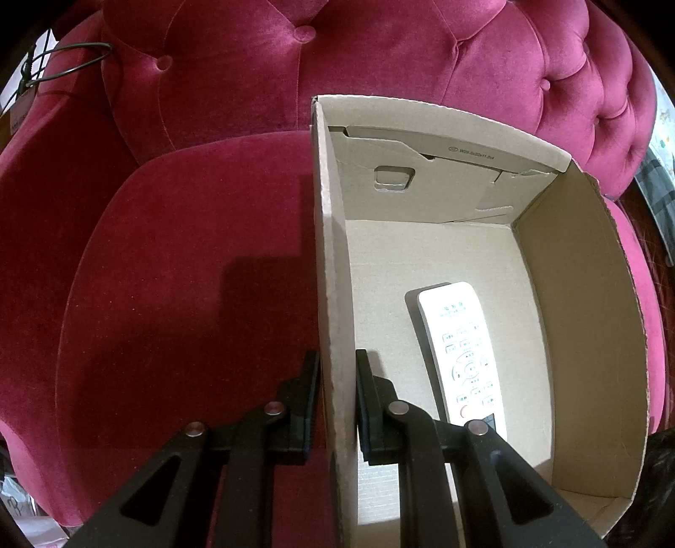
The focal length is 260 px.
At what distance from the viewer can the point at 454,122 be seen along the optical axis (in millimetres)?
124

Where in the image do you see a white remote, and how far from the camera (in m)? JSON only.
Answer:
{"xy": [462, 354], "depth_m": 0.156}

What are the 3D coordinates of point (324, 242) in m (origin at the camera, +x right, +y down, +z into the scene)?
(-0.003, -0.015, 0.082)

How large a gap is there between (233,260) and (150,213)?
136 mm

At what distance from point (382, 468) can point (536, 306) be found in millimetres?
203

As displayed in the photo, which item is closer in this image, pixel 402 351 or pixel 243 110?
pixel 402 351

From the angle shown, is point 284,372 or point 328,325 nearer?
point 328,325

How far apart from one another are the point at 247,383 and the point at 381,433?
12.3 cm

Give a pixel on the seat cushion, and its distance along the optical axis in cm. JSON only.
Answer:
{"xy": [190, 295], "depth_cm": 19.1}

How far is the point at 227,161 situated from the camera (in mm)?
265

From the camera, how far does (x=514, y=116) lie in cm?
24.5

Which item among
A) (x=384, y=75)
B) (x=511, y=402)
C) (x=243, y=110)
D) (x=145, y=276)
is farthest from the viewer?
(x=243, y=110)

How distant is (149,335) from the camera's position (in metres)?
0.174

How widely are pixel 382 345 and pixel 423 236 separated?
10.4cm

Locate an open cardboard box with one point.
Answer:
(586, 337)

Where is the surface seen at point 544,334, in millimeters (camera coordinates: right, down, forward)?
(202, 41, 187)

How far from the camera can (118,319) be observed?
6.98 inches

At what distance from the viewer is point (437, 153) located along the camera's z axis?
0.493ft

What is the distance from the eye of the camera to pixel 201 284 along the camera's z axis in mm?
196

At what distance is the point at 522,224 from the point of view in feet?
0.696
